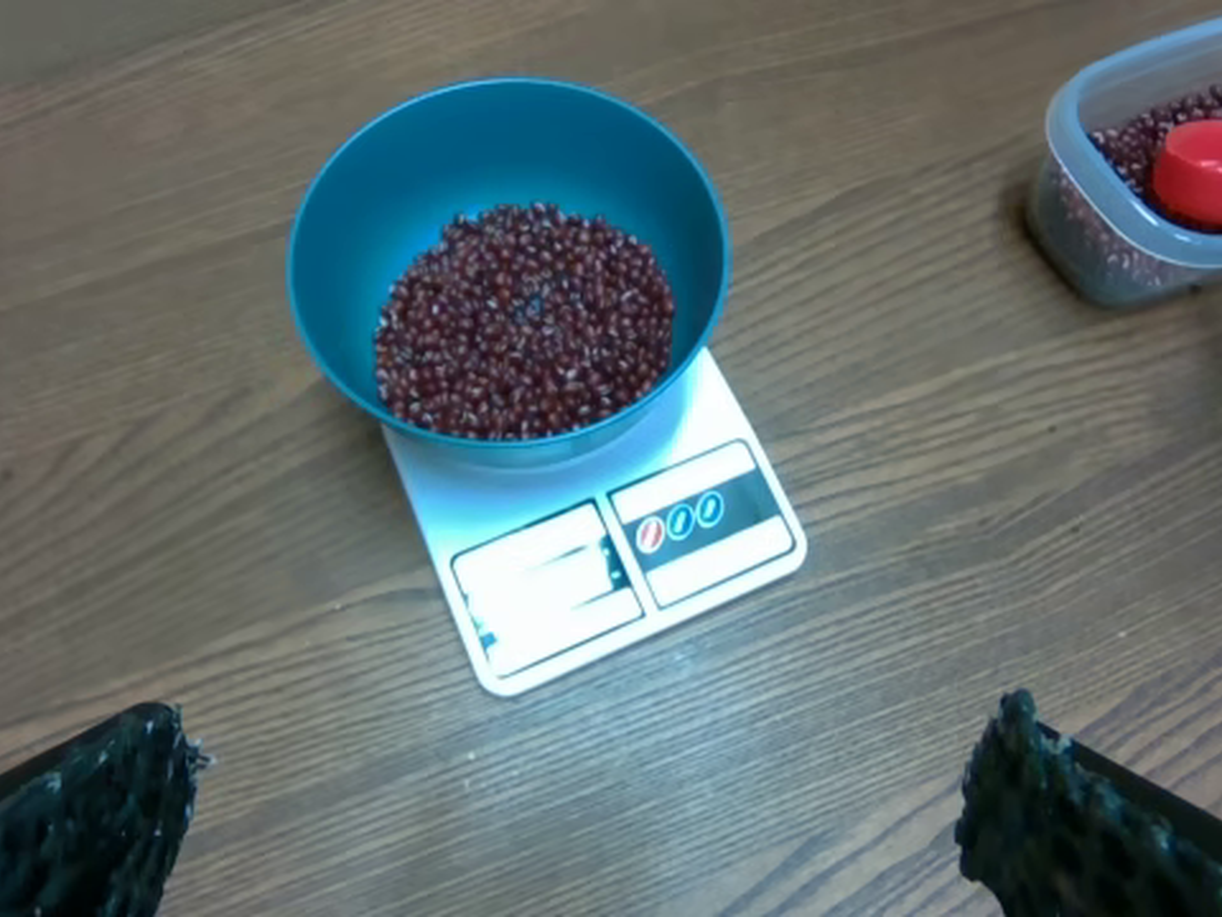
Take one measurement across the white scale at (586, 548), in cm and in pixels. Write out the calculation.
True size ≈ 15.1 cm
Edges: (436, 568), (758, 448)
Size in the image = √((758 - 436)² + (568 - 448)²) = 344 px
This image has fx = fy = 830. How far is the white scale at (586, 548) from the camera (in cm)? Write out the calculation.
Depth = focal length · true size / size in the image = 830 · 15.1 / 344 = 36.4 cm
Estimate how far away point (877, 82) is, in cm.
48.5
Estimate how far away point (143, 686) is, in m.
0.351
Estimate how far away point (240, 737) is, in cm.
34.3
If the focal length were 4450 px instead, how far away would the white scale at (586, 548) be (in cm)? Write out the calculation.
Depth = focal length · true size / size in the image = 4450 · 15.1 / 344 = 195.3 cm
